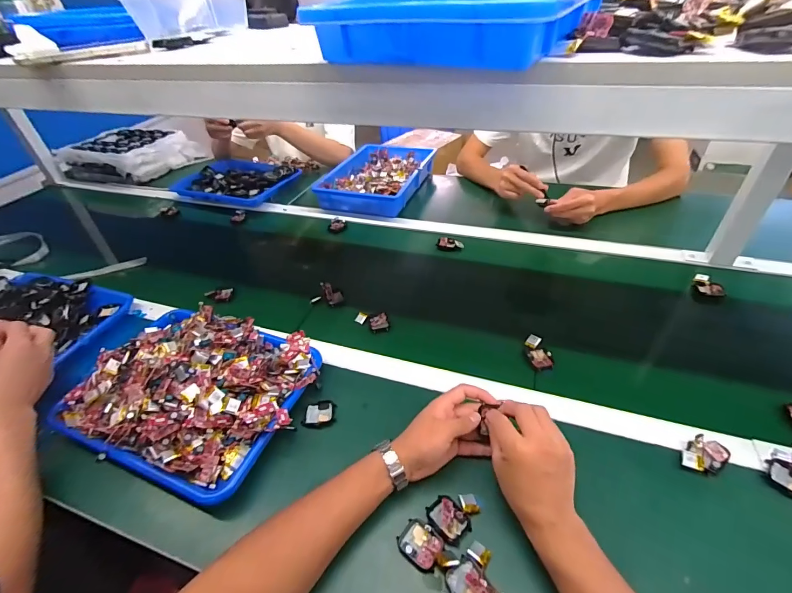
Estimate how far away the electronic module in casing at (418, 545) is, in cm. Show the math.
Edge pixels: (397, 537), (436, 563)
Actual span ≈ 5.2 cm
Apparent span = √((436 - 397)² + (563 - 537)²) = 47 px
Focal length ≈ 380 px
Depth = focal length × actual span / apparent span = 380 × 5.2 / 47 = 42.0 cm
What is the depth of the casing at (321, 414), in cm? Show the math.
Edge pixels: (304, 414), (335, 414)
Actual span ≈ 4.4 cm
Apparent span = 335 - 304 = 31 px
Depth = focal length × actual span / apparent span = 380 × 4.4 / 31 = 53.9 cm
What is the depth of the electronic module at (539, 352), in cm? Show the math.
Edge pixels: (529, 335), (552, 369)
Actual span ≈ 6.5 cm
Apparent span = √((552 - 529)² + (369 - 335)²) = 41 px
Depth = focal length × actual span / apparent span = 380 × 6.5 / 41 = 60.2 cm
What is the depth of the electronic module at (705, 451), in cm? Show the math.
Edge pixels: (685, 445), (724, 466)
Actual span ≈ 5.4 cm
Apparent span = √((724 - 685)² + (466 - 445)²) = 44 px
Depth = focal length × actual span / apparent span = 380 × 5.4 / 44 = 46.6 cm
